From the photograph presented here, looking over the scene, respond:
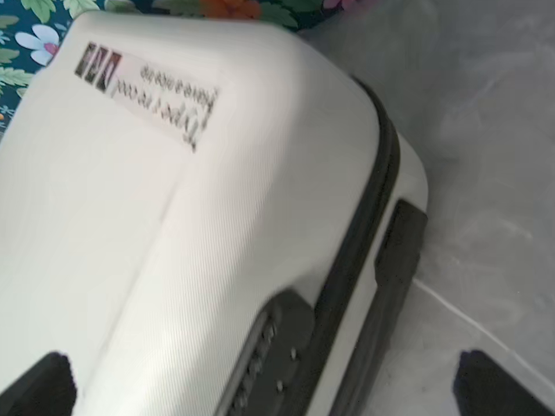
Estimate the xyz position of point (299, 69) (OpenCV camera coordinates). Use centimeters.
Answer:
(1.0, -6.1, 17.6)

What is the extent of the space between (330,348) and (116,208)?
13.8cm

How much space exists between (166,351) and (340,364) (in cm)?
12.2

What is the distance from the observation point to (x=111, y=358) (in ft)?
0.600

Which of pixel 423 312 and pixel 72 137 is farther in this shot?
pixel 423 312

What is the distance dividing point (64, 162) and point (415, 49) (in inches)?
12.30

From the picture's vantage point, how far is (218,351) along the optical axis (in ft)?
0.601

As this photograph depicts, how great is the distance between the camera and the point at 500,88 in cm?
30.2

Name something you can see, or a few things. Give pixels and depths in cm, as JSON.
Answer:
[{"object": "black lock", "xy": [258, 384], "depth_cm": 19.5}]

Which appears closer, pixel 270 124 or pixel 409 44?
pixel 270 124

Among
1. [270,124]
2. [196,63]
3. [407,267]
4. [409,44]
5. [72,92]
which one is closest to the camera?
[270,124]

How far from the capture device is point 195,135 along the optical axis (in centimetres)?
17.9

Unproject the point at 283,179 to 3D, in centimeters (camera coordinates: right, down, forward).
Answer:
(0.3, -1.3, 17.7)

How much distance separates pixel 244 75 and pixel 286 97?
0.073ft

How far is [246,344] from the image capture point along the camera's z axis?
191 mm

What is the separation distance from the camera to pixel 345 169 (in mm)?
202

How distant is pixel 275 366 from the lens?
0.652 feet

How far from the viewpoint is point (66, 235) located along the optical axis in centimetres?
23.7
